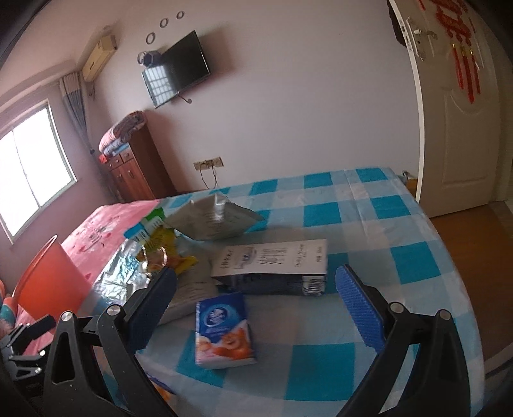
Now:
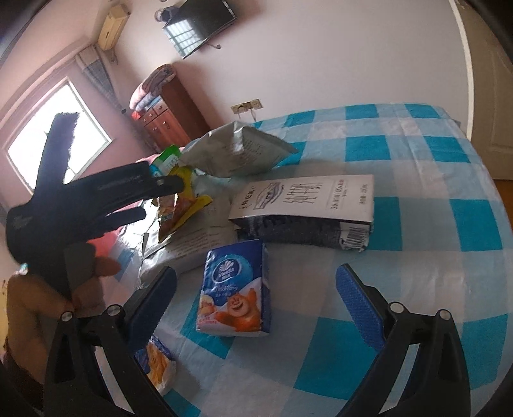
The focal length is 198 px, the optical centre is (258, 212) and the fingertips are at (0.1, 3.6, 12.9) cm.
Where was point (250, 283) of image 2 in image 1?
[239, 324]
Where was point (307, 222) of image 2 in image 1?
[277, 278]
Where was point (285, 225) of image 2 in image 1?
[260, 281]
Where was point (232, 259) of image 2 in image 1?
[220, 307]
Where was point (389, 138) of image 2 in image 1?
[340, 204]
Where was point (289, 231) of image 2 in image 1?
[263, 285]
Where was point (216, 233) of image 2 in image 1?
[200, 288]
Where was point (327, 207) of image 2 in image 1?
[292, 266]
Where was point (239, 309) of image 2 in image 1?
[233, 343]
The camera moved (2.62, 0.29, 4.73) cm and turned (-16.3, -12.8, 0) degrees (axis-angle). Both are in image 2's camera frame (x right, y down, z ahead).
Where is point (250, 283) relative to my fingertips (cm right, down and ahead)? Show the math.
In image 1: (239, 324)
Lens distortion: too large to triangulate
Depth ≈ 13.4 cm
Right of the camera ≈ -0.5 cm
Down from the camera ≈ 5.0 cm
From the fingertips = (right, down, depth) - fingertips = (-0.5, 5.0, 13.4) - (0.1, 3.6, 12.9) = (-0.6, 1.4, 0.5) cm
If I closed now, would that point be between the fingertips? maybe
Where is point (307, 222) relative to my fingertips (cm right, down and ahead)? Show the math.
In image 1: (277, 278)
Lens distortion: too large to triangulate
Depth ≈ 14.3 cm
Right of the camera = (x - centre x) × depth / focal length = (307 - 258) × 14.3 / 198 = 3.5 cm
Down from the camera = (y - centre y) × depth / focal length = (222 - 212) × 14.3 / 198 = 0.7 cm
From the fingertips = (right, down, depth) - fingertips = (3.5, 0.7, 14.3) - (0.1, 3.6, 12.9) = (3.4, -2.9, 1.4) cm
If I closed now, would that point be between the fingertips? no
